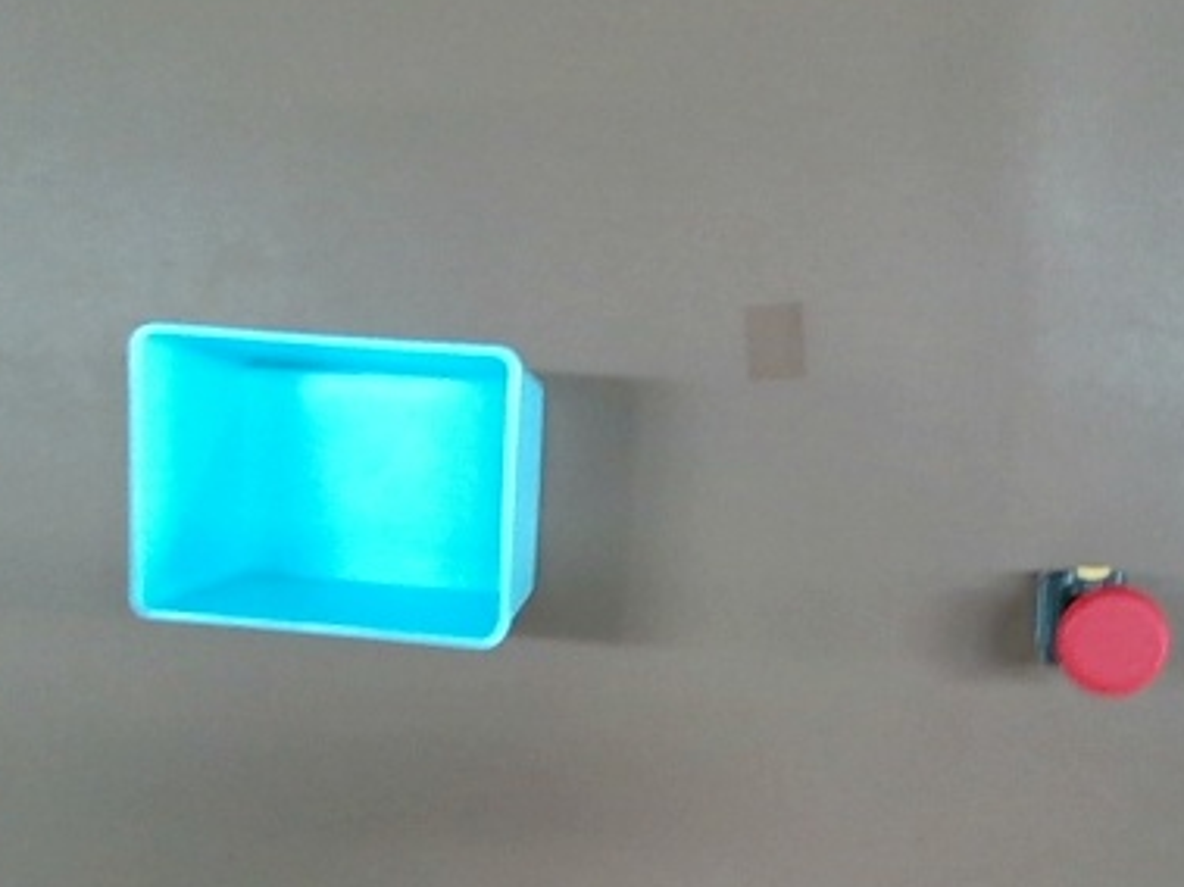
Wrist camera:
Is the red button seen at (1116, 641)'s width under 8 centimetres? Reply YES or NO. YES
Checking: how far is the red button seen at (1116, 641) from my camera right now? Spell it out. forty-two centimetres
